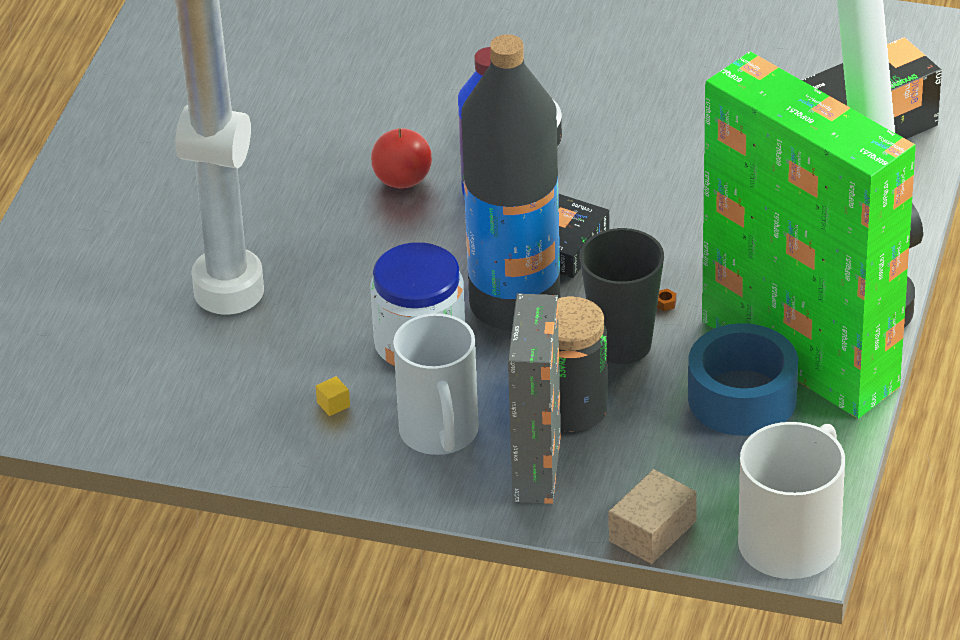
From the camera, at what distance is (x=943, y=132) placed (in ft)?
12.183

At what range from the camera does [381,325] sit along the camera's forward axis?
345.0 cm

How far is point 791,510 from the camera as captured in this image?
320.2cm

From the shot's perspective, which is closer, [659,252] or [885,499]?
[659,252]

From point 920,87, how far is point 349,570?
3.562 feet

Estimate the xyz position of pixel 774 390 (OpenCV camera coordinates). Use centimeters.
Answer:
(27.0, 6.5, 337.0)

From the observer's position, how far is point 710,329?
11.500 ft

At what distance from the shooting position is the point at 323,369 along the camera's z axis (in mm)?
3480

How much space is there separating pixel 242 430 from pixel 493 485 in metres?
0.247

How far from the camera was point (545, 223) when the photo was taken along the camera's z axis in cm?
344.0

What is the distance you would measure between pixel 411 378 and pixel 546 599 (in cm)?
107.3

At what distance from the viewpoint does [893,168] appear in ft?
10.604

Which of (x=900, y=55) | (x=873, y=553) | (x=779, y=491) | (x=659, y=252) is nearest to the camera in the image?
(x=779, y=491)

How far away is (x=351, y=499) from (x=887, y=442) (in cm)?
49.6

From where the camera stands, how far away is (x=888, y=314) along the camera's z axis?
3.353 metres

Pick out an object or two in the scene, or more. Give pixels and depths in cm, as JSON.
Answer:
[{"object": "box", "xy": [807, 228], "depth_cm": 331.6}]

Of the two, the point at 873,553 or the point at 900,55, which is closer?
the point at 900,55

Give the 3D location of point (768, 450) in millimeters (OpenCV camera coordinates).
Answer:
(257, 116, 3271)
